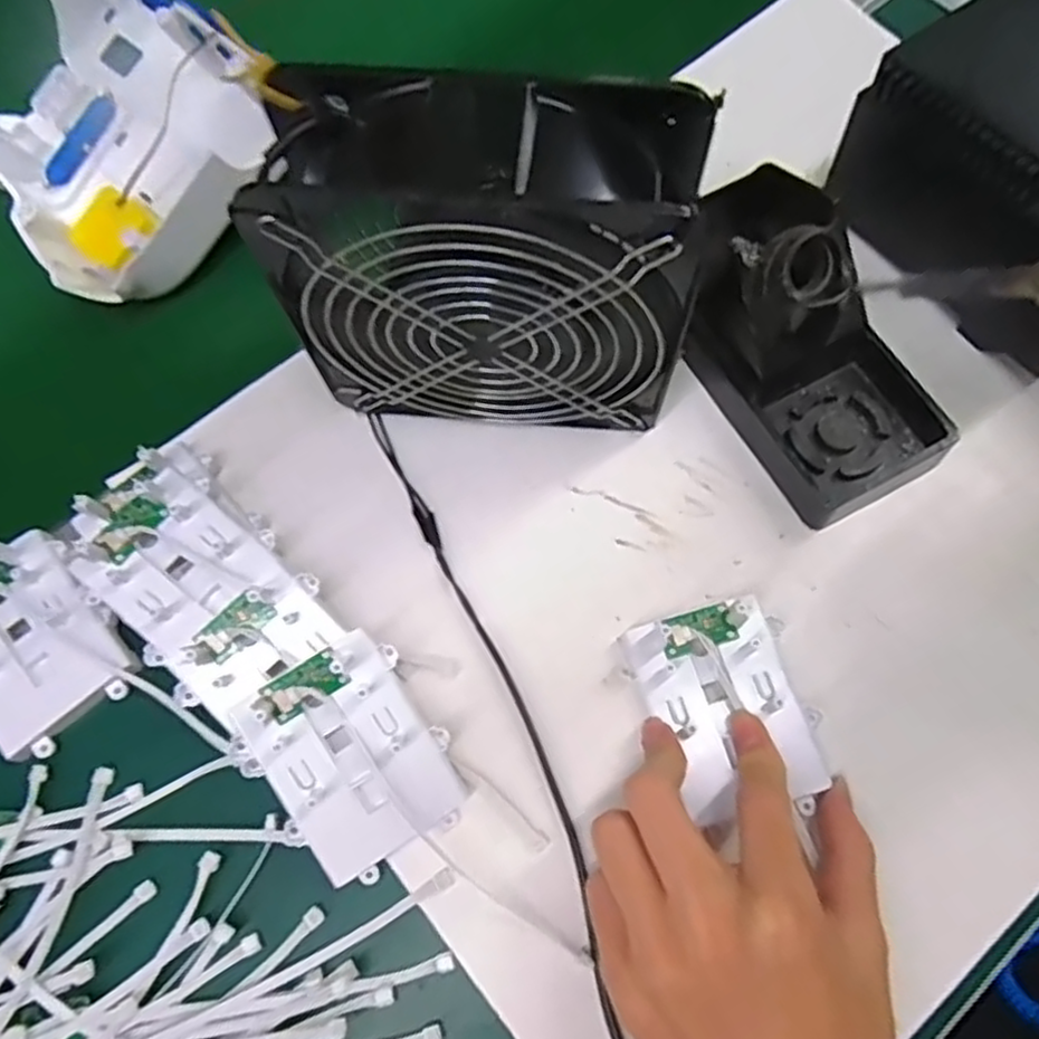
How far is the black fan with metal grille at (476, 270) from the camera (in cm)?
30.3
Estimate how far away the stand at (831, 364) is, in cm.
33.2
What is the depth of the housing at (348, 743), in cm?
30.1
